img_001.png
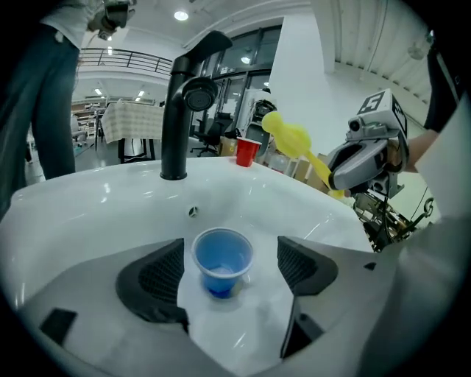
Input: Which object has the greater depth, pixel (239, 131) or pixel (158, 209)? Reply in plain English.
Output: The more distant is pixel (239, 131).
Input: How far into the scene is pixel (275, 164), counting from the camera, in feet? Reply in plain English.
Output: 5.2 feet or so.
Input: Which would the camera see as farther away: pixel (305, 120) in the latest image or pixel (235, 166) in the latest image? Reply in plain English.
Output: The farther one is pixel (305, 120) in the latest image.
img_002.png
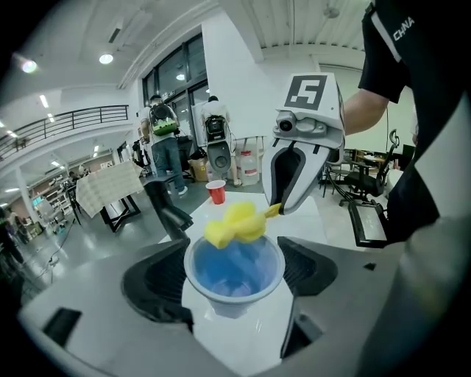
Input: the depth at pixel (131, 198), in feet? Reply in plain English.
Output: Estimated at 4.0 feet.
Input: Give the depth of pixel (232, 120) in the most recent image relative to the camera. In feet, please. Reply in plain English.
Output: Roughly 7.5 feet.
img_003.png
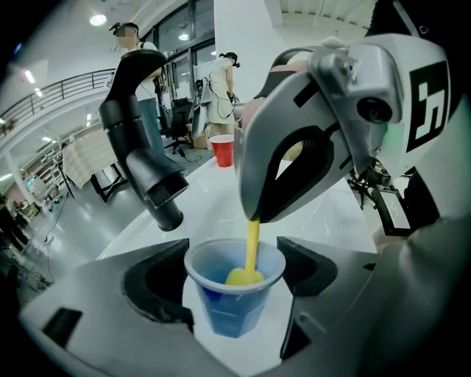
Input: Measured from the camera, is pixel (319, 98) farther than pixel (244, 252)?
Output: No.
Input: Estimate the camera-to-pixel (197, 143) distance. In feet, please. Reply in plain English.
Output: Approximately 6.8 feet.
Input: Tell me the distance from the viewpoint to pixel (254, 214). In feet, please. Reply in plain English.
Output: Pixel (254, 214) sits about 0.4 feet away.
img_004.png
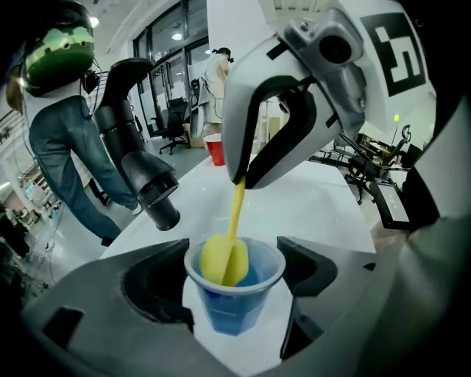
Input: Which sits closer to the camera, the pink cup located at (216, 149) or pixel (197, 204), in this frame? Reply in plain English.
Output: Pretty sure it's pixel (197, 204).
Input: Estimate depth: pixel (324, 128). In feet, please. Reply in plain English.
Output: Somewhere near 0.2 feet.
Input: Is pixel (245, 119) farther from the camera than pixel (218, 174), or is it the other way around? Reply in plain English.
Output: I think pixel (218, 174).
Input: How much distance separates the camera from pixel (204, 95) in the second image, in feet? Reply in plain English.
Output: Somewhere near 8.5 feet.
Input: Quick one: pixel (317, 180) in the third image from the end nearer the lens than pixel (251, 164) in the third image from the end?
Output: Yes.
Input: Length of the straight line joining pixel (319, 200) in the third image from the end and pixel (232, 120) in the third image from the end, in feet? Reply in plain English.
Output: They're about 7.6 feet apart.
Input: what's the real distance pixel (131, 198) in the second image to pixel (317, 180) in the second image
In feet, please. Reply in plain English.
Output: 6.2 feet
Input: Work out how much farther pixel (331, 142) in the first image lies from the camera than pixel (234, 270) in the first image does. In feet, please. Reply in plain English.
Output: Around 4.9 feet, I think.
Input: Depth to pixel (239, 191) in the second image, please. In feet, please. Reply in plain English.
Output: About 5.4 feet from the camera.
